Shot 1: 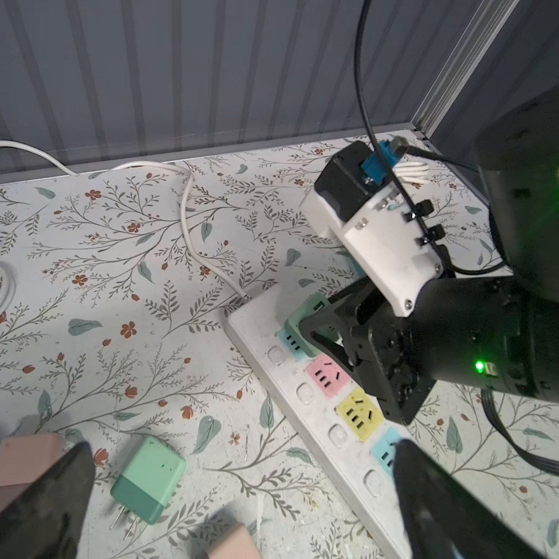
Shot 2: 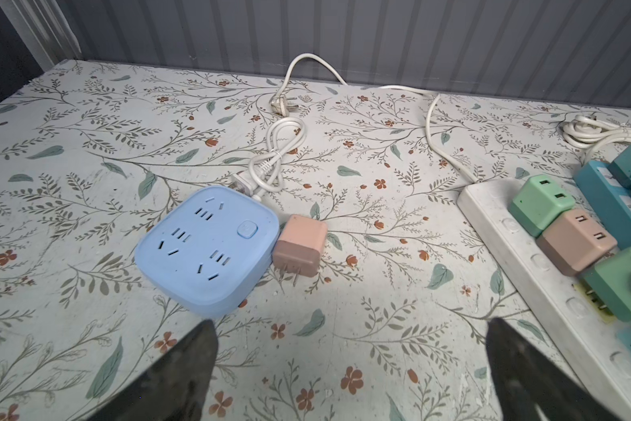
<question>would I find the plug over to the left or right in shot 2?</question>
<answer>right</answer>
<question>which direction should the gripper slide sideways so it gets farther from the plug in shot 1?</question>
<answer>right</answer>
